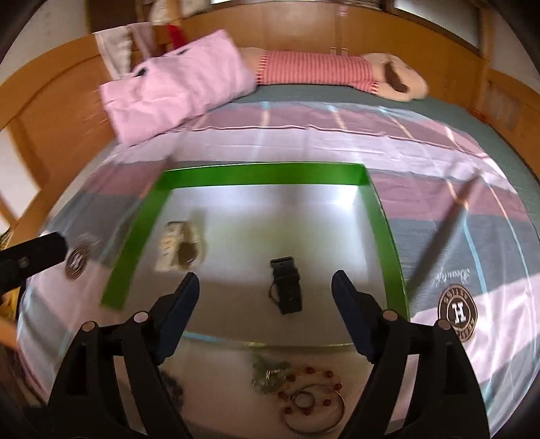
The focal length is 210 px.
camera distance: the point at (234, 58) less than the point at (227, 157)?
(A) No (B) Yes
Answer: A
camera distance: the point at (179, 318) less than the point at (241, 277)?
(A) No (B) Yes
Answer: B
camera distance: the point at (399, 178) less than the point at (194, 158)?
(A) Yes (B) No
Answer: A
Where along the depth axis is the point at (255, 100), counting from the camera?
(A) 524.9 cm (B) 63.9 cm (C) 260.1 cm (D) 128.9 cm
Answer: B
